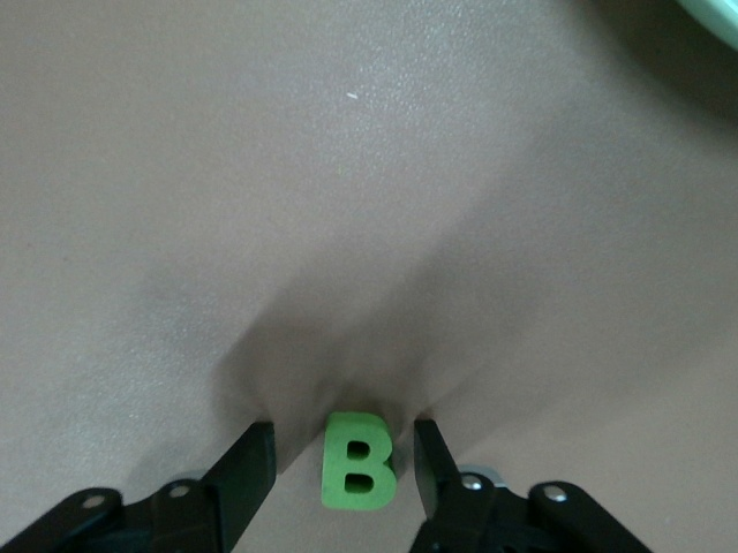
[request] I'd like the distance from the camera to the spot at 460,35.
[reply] 133 mm
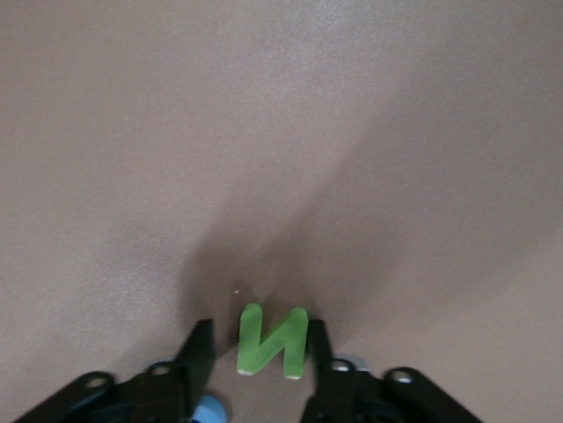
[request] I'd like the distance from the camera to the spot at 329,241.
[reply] 153 mm
